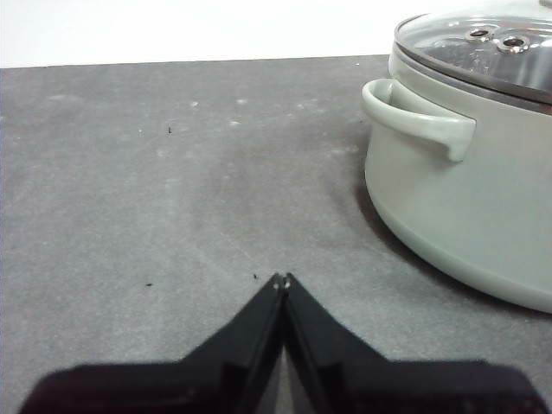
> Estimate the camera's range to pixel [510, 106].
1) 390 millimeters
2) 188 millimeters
2) 188 millimeters
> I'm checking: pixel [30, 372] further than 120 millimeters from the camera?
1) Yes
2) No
1) Yes
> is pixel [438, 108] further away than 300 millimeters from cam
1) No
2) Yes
1) No
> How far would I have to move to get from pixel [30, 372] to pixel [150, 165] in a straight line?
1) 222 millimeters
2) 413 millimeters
1) 222 millimeters
